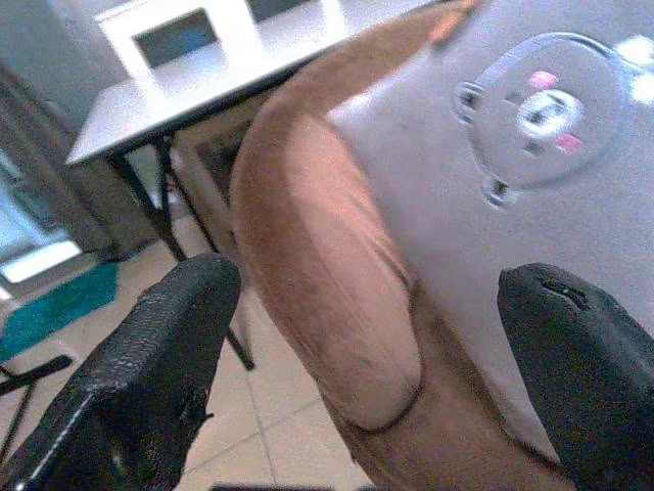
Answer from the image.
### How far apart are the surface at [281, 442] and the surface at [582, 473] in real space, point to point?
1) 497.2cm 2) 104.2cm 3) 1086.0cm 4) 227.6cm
2

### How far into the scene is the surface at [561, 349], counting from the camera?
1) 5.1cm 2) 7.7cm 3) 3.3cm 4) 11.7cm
2

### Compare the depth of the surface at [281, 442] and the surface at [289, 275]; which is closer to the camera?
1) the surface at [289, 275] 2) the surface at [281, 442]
1

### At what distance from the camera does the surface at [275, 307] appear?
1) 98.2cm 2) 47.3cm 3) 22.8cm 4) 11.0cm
2

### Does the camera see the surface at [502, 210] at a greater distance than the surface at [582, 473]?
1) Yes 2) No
1

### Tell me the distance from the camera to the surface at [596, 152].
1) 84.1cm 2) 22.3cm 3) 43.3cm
2

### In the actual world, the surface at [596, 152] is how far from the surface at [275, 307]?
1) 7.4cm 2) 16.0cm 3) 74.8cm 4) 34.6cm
4

